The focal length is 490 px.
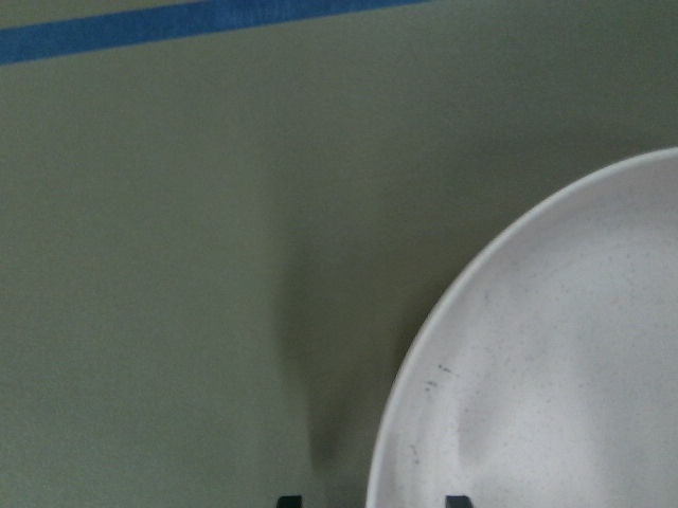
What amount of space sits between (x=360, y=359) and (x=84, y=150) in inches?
4.37

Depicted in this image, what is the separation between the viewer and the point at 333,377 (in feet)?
0.56

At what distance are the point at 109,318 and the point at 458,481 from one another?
131 millimetres

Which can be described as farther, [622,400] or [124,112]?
[622,400]

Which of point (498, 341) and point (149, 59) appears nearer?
point (149, 59)

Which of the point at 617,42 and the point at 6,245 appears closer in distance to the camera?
the point at 6,245

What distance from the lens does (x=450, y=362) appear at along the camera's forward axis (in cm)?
16.8

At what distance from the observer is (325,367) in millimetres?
169

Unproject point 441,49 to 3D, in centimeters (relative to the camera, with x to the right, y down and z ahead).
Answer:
(3.4, -7.1, 16.7)

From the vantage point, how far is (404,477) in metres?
0.17

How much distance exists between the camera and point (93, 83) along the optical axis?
149 millimetres

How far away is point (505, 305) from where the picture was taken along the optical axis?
0.17 m

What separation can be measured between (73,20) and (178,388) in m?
0.12

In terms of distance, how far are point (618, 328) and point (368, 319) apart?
93 mm

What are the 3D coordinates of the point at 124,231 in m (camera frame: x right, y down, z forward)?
(-0.067, -0.008, 0.154)

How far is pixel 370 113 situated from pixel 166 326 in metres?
0.10

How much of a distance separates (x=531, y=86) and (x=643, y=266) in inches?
3.02

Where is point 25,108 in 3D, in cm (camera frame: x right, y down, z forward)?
(-9.4, -4.4, 14.6)

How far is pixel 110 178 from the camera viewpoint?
0.15 metres

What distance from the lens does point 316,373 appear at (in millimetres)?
169

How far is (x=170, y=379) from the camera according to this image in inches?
6.31
